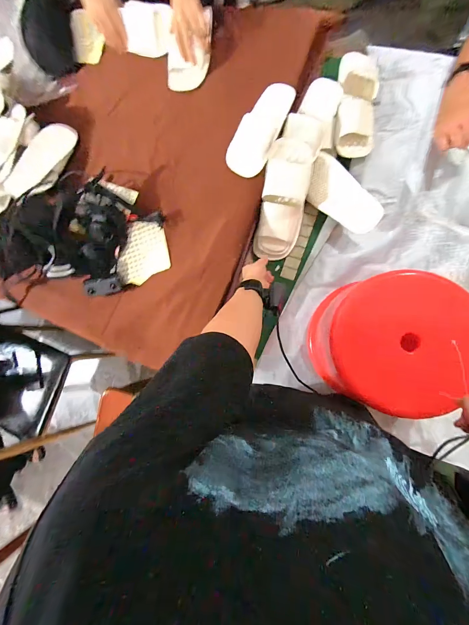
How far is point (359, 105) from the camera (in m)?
0.69
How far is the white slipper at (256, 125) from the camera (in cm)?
67.9
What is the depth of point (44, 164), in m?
0.76
